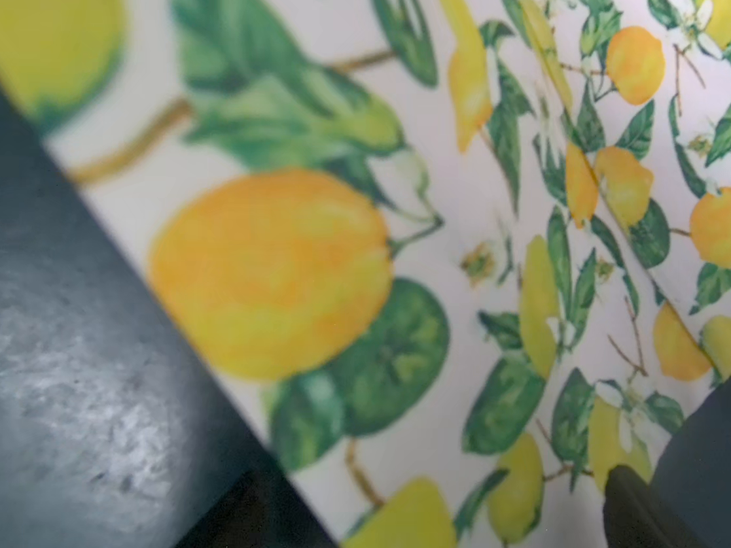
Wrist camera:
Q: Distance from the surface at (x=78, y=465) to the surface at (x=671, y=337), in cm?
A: 16.0 centimetres
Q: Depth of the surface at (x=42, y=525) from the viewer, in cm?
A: 10.8 centimetres
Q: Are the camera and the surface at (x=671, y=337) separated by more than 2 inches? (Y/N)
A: Y
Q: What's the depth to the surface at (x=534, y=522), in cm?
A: 9.2 centimetres
